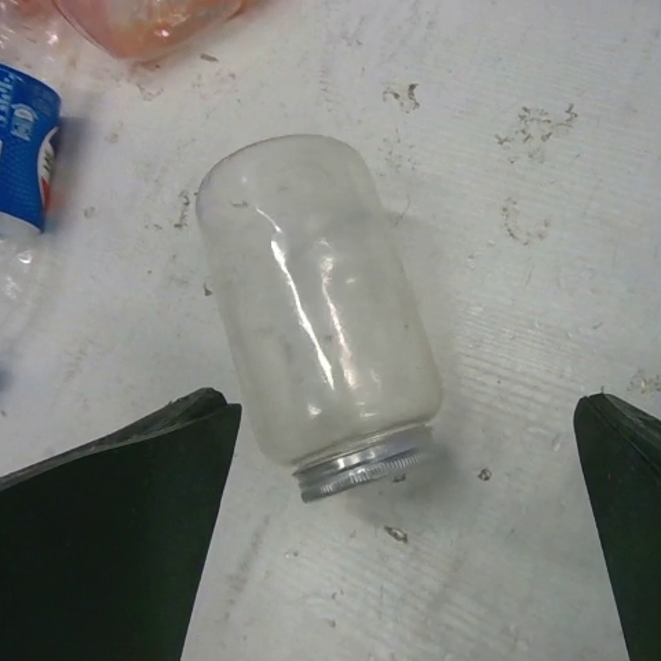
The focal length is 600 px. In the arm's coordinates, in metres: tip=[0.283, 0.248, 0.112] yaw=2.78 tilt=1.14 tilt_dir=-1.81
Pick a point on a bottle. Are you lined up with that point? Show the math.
Bottle: at (316, 303)
Spot straight below the gripper: (473, 434)
Offset right in the image ≈ -0.046 m
Offset up in the image ≈ 0.042 m
Image right, in the arm's axes = (cos(yaw), sin(yaw)) = (cos(2.78), sin(2.78)) = (-0.935, 0.354)
Image up, in the arm's axes = (-sin(yaw), cos(yaw)) = (-0.354, -0.935)
Move = offset right * image right + offset up * image up = -0.046 * (-0.935, 0.354) + 0.042 * (-0.354, -0.935) = (0.028, -0.056) m
Goal = tip + move = (0.283, 0.248) + (0.028, -0.056) = (0.311, 0.192) m
Distance to move = sqrt(0.028^2 + (-0.056)^2) = 0.063 m
Lined up (within 0.02 m)? 0.063 >= 0.02, so no
